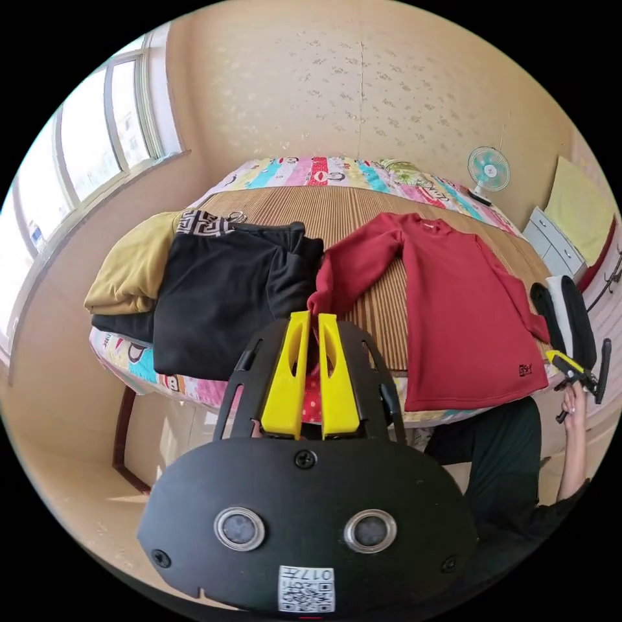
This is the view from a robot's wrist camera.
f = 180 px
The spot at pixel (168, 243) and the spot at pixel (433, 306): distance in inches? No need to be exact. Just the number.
22
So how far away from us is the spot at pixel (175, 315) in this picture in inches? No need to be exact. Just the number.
9
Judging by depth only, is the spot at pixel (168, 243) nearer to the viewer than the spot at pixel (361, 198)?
yes
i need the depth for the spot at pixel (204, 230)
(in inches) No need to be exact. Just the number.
12
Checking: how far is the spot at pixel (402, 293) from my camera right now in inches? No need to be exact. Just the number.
15
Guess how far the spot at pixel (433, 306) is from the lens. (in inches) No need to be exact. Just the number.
14
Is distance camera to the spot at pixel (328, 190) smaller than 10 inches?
no
